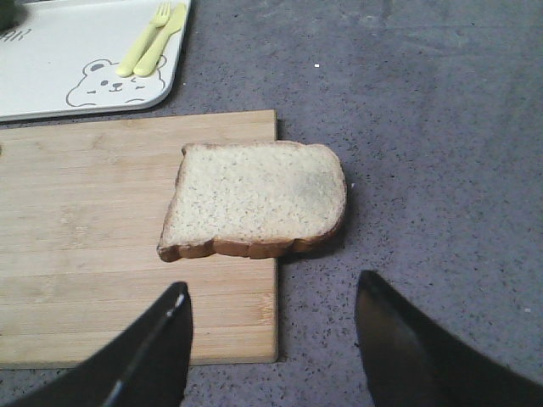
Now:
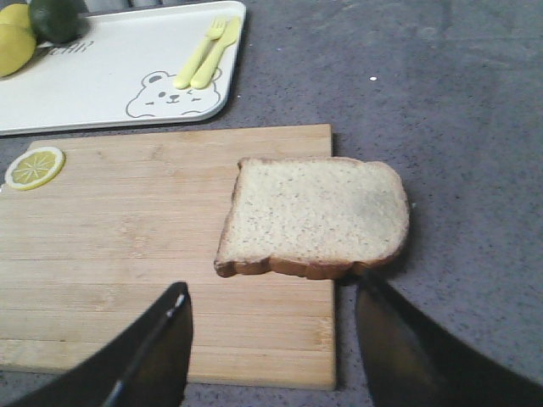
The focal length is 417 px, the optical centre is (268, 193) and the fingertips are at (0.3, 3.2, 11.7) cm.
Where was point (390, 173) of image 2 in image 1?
[330, 154]
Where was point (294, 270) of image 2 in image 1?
[238, 251]
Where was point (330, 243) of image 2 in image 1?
[272, 223]
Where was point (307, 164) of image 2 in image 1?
[251, 149]
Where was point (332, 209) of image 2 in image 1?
[274, 191]
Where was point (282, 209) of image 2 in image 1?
[225, 193]
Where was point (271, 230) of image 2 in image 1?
[215, 213]
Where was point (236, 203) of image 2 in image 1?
[180, 188]
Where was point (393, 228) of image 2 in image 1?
[331, 206]
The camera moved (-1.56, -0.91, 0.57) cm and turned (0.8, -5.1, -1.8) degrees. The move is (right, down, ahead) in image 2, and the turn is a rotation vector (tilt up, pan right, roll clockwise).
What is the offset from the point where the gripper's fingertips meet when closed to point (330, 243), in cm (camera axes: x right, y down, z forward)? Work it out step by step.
In image 1: (272, 223)
Lens distortion: small
Corrected for the turn = (272, 223) rotated by (-0.8, 5.1, 1.8) degrees = (308, 230)
Parallax in x = 308 - 330 = -22 px
Pixels from centre = 308 - 268 = 40 px
Depth = (focal length · move right - pixels from centre · move ahead) / parallax = (417 · (-1.56) - 40 · 0.57) / (-22) = (-650.52 - 22.8) / (-22) = -673.32 / (-22) = 30.6 cm
Right of the camera = (x - centre x) · depth / focal length = (330 - 268) · 30.6 / 417 = 4.5 cm
Down from the camera = (y - centre y) · depth / focal length = (243 - 193) · 30.6 / 417 = 3.7 cm
From the fingertips = (right, down, depth) - fingertips = (4.5, 3.7, 30.6) - (0.3, 3.2, 11.7) = (4.2, 0.5, 18.9) cm
If I closed now, would that point be between the fingertips? no
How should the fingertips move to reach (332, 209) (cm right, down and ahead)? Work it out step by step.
In image 1: (274, 191)
Lens distortion: small
Corrected for the turn = (274, 191) rotated by (-0.8, 5.1, 1.8) degrees = (311, 198)
Parallax in x = 311 - 332 = -21 px
Pixels from centre = 311 - 268 = 43 px
Depth = (focal length · move right - pixels from centre · move ahead) / parallax = (417 · (-1.56) - 43 · 0.57) / (-21) = (-650.52 - 24.51) / (-21) = -675.03 / (-21) = 32.1 cm
Right of the camera = (x - centre x) · depth / focal length = (332 - 268) · 32.1 / 417 = 4.9 cm
Down from the camera = (y - centre y) · depth / focal length = (209 - 193) · 32.1 / 417 = 1.2 cm
From the fingertips = (right, down, depth) - fingertips = (4.9, 1.2, 32.1) - (0.3, 3.2, 11.7) = (4.6, -2.0, 20.4) cm
If I closed now, would that point be between the fingertips? no
